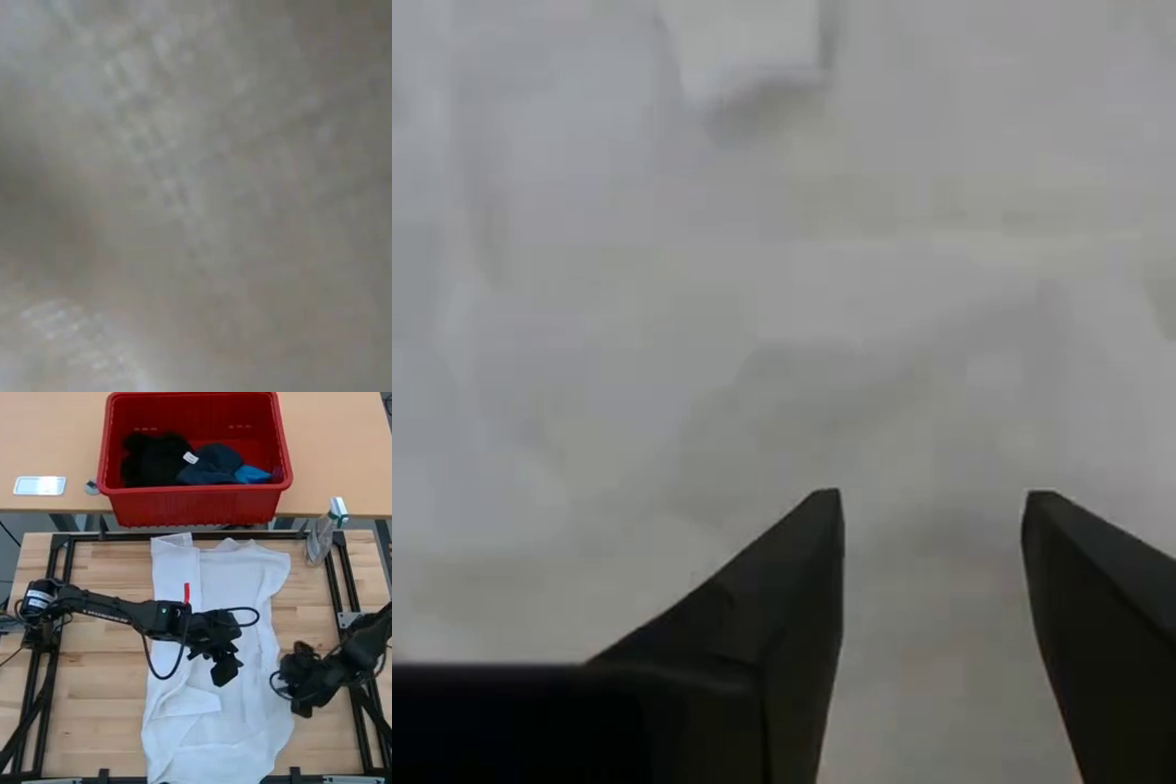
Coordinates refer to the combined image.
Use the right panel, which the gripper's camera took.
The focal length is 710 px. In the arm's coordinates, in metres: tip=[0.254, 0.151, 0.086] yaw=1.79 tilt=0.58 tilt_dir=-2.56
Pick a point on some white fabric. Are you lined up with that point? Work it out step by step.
White fabric: pixel (1037, 286)
Going straight down, the gripper lands at: (977, 518)
Error right in the image ≈ 0.019 m
Error up in the image ≈ 0.066 m
Image right, in the arm's axes = (cos(yaw), sin(yaw)) = (cos(1.79), sin(1.79)) = (-0.217, 0.976)
Image up, in the arm's axes = (-sin(yaw), cos(yaw)) = (-0.976, -0.217)
Move = error right × image right + error up × image up = 0.019 × (-0.217, 0.976) + 0.066 × (-0.976, -0.217) = (-0.069, 0.004) m
Goal = tip + move = (0.254, 0.151) + (-0.069, 0.004) = (0.185, 0.155) m
Length of the move = √((-0.069)² + 0.004²) = 0.069 m
Lined up (within 0.02 m)? 0.069 ≥ 0.02, so no
